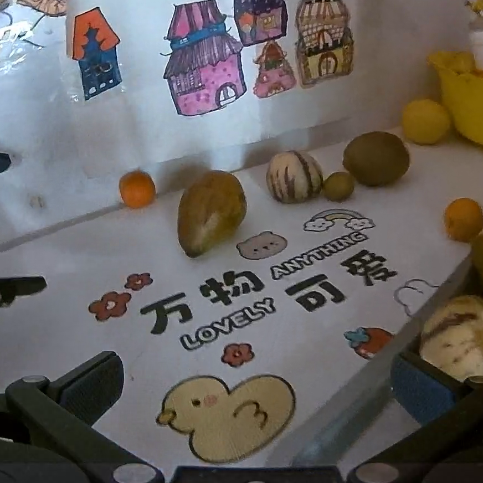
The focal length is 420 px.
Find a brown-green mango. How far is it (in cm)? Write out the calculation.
Pixel: (210, 211)
Edge pixels: (177, 229), (243, 190)
Span in the image = √((243 - 177)² + (229 - 190)²) = 77 px
Physical span ≈ 6.0 cm
Depth = focal length × physical span / span in the image = 420 × 6.0 / 77 = 32.7 cm
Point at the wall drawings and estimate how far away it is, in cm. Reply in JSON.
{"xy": [208, 40], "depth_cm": 35.8}
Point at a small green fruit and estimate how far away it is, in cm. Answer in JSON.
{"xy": [338, 185], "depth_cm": 37.0}
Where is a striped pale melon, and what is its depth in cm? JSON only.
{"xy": [463, 336], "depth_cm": 17.8}
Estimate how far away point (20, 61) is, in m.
0.293
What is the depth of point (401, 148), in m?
0.377
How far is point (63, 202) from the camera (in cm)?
37.6
